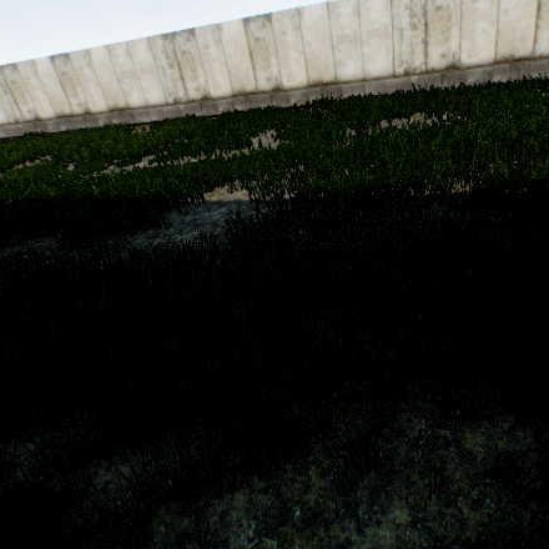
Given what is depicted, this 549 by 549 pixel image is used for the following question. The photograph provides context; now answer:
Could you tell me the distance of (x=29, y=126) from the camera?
24.0 m

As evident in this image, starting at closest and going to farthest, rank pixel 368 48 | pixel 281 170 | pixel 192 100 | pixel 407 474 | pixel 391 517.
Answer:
1. pixel 391 517
2. pixel 407 474
3. pixel 281 170
4. pixel 368 48
5. pixel 192 100

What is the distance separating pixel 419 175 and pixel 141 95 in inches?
700

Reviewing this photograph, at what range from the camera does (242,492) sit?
9.51 ft

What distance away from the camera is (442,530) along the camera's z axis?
2.39 meters

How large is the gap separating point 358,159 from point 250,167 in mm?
2439

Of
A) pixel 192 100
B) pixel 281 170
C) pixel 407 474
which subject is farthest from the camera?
pixel 192 100

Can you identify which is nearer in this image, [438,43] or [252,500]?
[252,500]

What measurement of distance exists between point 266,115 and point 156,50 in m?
7.11

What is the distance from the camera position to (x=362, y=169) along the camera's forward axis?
8188 millimetres

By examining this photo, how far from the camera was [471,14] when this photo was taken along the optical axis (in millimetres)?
13314

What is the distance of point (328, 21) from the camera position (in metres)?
15.2

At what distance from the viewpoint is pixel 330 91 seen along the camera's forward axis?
1658 centimetres

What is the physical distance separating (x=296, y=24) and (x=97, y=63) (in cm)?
1048

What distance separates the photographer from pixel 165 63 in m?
18.8

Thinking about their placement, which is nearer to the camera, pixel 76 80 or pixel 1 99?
pixel 76 80

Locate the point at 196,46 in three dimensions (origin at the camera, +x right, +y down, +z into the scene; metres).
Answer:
(-3.41, -10.19, 17.82)

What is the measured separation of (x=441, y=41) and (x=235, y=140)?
8788 mm

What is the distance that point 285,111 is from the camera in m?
15.9

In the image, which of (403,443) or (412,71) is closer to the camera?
(403,443)

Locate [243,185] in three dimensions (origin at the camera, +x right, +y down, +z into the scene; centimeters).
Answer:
(-63, -195, 868)

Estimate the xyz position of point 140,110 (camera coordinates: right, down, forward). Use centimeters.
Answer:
(-669, -836, 2063)

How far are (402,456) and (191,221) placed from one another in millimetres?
5948
